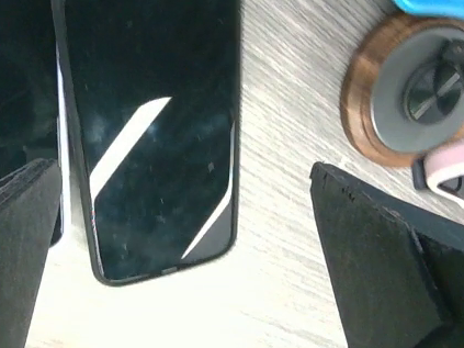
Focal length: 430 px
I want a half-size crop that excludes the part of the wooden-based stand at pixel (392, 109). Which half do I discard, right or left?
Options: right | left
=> right
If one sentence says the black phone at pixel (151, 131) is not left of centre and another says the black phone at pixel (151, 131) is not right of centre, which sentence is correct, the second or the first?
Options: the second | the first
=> the second
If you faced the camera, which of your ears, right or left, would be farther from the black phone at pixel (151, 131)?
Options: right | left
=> left
